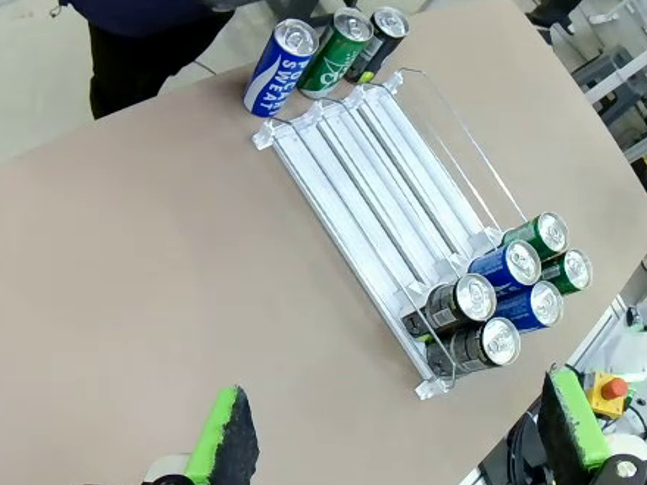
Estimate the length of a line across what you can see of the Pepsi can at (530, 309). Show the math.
True span ≈ 4.5 cm
Opposite edges: (523, 291), (538, 328)
Span in pixels = √((538 - 523)² + (328 - 291)²) = 40 px
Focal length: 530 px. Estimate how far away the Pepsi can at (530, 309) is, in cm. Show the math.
Distance from the camera = focal length × true span / span in pixels = 530 × 4.5 / 40 = 59.6 cm
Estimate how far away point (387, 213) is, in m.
0.676
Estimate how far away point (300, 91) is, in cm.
68.5
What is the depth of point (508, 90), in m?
0.889
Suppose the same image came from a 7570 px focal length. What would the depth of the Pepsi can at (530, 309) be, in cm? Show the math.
Distance from the camera = focal length × true span / span in pixels = 7570 × 4.5 / 40 = 851.6 cm
